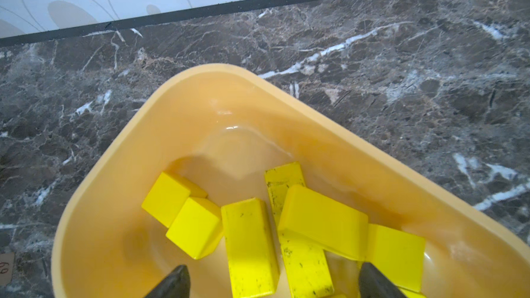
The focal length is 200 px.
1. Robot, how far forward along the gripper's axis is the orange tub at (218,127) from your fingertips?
Roughly 10.5 cm
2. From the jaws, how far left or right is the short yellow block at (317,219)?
Right by 2.9 cm
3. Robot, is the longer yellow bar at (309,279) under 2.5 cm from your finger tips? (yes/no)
No
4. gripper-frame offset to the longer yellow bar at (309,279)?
Right by 2.4 cm, then down by 4.3 cm, then forward by 2.7 cm
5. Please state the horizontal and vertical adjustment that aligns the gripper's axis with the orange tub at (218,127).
Left by 4.9 cm, then up by 3.4 cm
